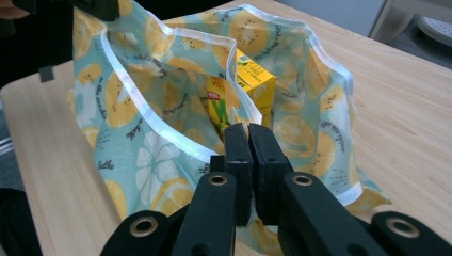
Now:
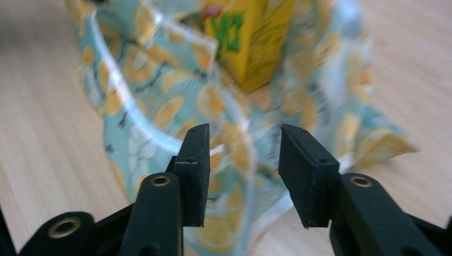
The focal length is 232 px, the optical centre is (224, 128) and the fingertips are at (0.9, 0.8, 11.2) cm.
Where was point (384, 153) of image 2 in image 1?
[364, 205]
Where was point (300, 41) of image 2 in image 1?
[286, 107]
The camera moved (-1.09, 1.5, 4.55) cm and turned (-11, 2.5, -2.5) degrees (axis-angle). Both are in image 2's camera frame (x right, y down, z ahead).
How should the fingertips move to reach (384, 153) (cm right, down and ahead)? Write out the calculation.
In image 1: (364, 205)
Lens distortion: small
Corrected for the turn = (364, 205) rotated by (11, -2.5, 2.5) degrees = (342, 162)
Parallax in x = 342 - 384 = -42 px
Pixels from centre = 342 - 224 = 118 px
Depth = (focal length × move right - pixels from centre × move ahead) / parallax = (232 × (-1.09) - 118 × 4.55) / (-42) = (-252.88 - 536.9) / (-42) = -789.78 / (-42) = 18.8 cm
Right of the camera = (x - centre x) × depth / focal length = (384 - 224) × 18.8 / 232 = 13.0 cm
Down from the camera = (y - centre y) × depth / focal length = (153 - 128) × 18.8 / 232 = 2.0 cm
From the fingertips = (right, down, depth) - fingertips = (13.0, 2.0, 18.8) - (0.9, 0.8, 11.2) = (12.1, 1.2, 7.6) cm
Between the fingers? no
